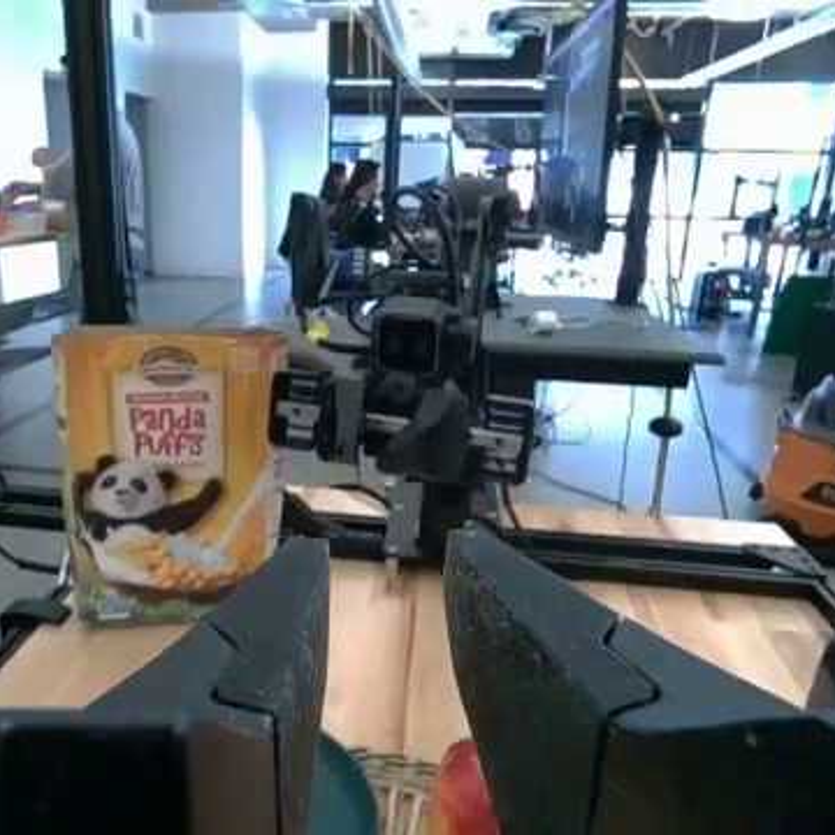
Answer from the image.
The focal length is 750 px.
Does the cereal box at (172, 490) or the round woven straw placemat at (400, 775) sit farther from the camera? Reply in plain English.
It would be the cereal box.
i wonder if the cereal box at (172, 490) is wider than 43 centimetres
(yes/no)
No
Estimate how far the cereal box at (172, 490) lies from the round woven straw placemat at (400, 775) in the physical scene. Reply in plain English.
~29.3 centimetres
